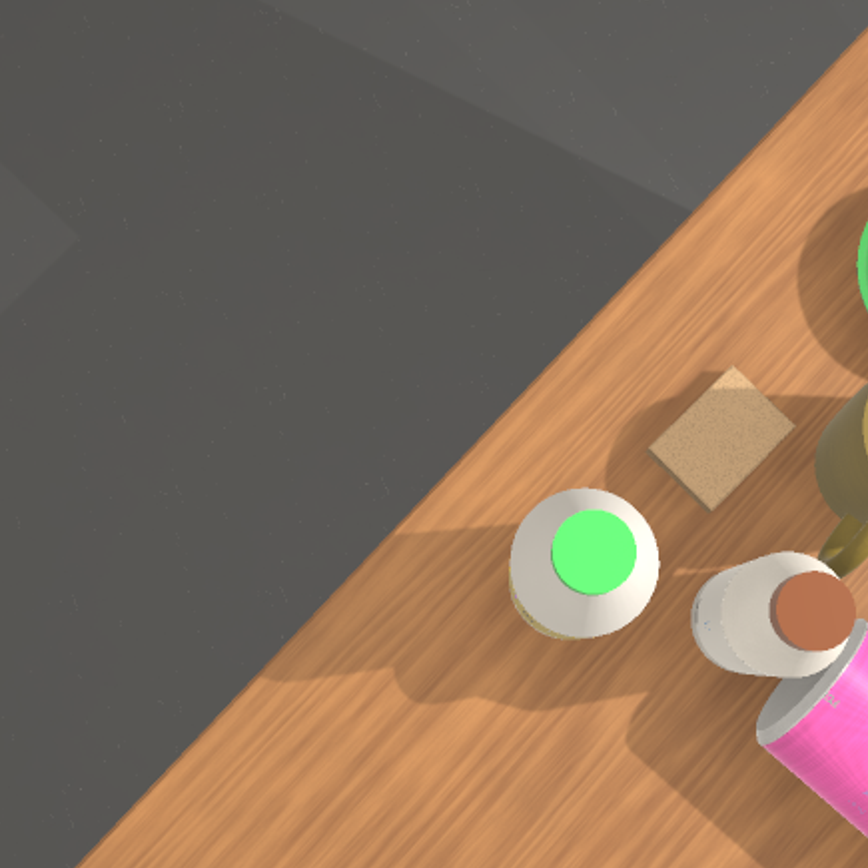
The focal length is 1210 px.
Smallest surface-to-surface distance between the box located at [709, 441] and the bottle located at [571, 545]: 4.3cm
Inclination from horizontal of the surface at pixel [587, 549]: 0°
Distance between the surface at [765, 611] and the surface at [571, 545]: 9.5cm
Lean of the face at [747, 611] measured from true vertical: 25°
